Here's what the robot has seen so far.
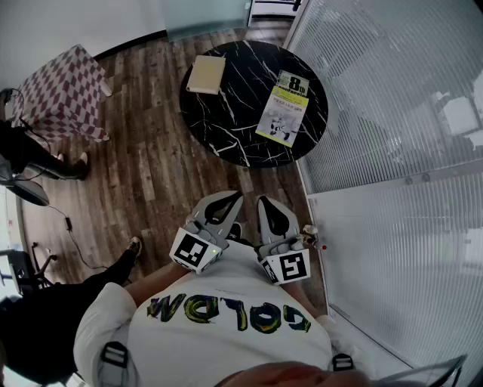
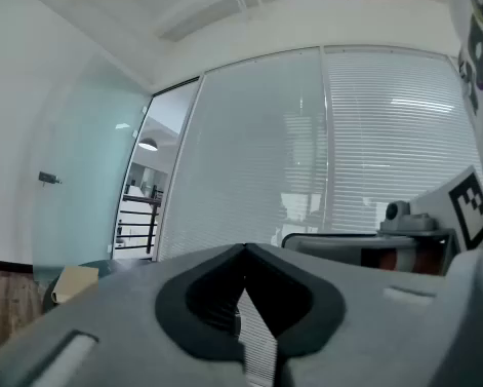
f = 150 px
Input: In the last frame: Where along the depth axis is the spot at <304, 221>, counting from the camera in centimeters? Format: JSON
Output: {"value_cm": 75.8}
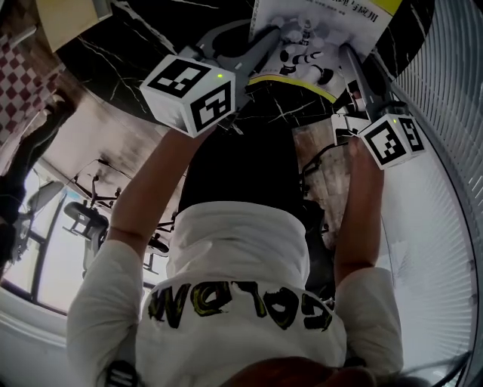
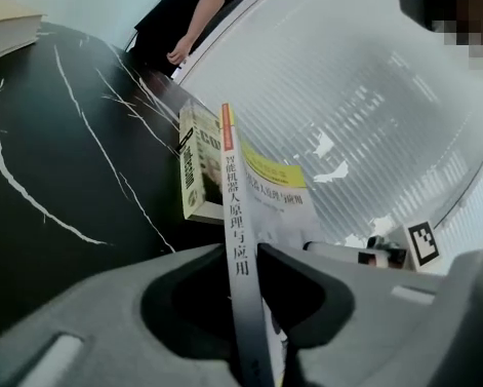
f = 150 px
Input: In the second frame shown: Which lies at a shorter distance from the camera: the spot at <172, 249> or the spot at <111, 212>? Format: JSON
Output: {"value": "spot at <172, 249>"}
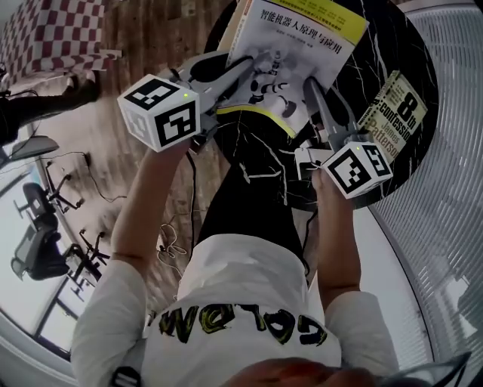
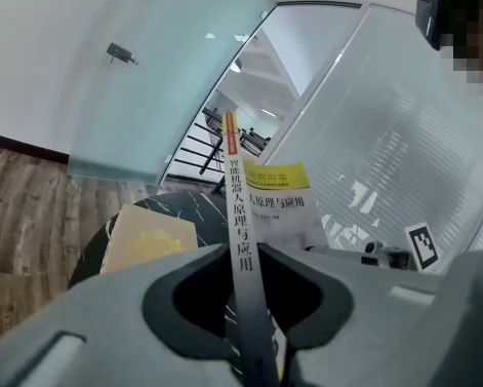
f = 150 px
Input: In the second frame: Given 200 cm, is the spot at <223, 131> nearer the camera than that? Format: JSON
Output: {"value": true}
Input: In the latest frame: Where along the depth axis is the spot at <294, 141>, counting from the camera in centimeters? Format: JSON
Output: {"value_cm": 78.5}
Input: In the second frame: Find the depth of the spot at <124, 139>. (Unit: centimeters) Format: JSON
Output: {"value_cm": 153.1}
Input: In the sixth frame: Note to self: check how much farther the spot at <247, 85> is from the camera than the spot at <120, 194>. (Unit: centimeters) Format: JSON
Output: {"value_cm": 191.4}
